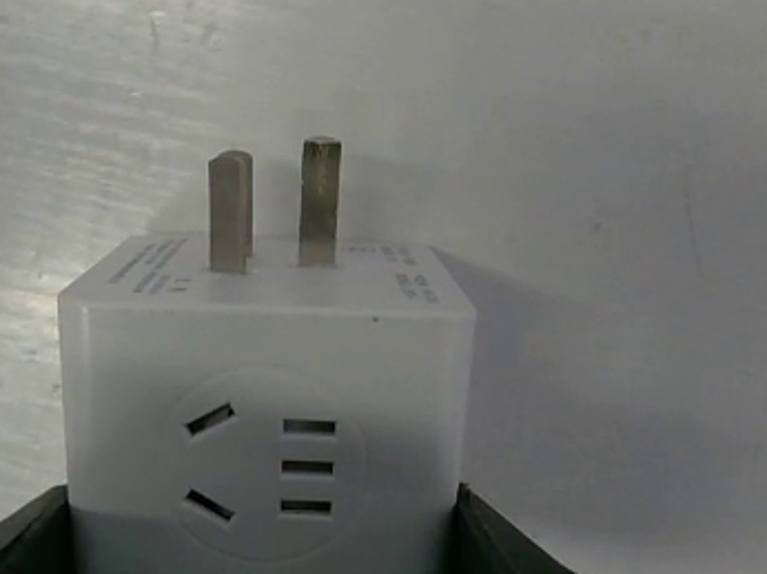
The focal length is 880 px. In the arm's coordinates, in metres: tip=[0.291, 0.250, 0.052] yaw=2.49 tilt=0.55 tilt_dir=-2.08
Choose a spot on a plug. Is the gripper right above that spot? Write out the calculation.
Plug: at (267, 404)
Going straight down, the gripper lands at: (261, 509)
Gap right in the picture ~ 0.003 m
Gap up in the picture ~ 0.024 m
Picture right, in the arm's axes = (cos(yaw), sin(yaw)) = (cos(2.49), sin(2.49)) = (-0.795, 0.606)
Picture up, in the arm's axes = (-sin(yaw), cos(yaw)) = (-0.606, -0.795)
Move = gap right * picture right + gap up * picture up = 0.003 * (-0.795, 0.606) + 0.024 * (-0.606, -0.795) = (-0.017, -0.017) m
New position = tip + move = (0.291, 0.250) + (-0.017, -0.017) = (0.274, 0.233) m
Distance to move = sqrt((-0.017)**2 + (-0.017)**2) = 0.024 m
Lined up (within 0.02 m)? 0.024 >= 0.02, so no
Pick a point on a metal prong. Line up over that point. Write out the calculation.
Metal prong: at (233, 200)
Going straight down, the gripper lands at: (261, 509)
Gap right in the picture ~ -0.005 m
Gap up in the picture ~ 0.051 m
Picture right, in the arm's axes = (cos(yaw), sin(yaw)) = (cos(2.49), sin(2.49)) = (-0.795, 0.606)
Picture up, in the arm's axes = (-sin(yaw), cos(yaw)) = (-0.606, -0.795)
Move = gap right * picture right + gap up * picture up = -0.005 * (-0.795, 0.606) + 0.051 * (-0.606, -0.795) = (-0.027, -0.044) m
New position = tip + move = (0.291, 0.250) + (-0.027, -0.044) = (0.264, 0.206) m
Distance to move = sqrt((-0.027)**2 + (-0.044)**2) = 0.052 m
Lined up before moving (within 0.02 m)? 0.052 >= 0.02, so no
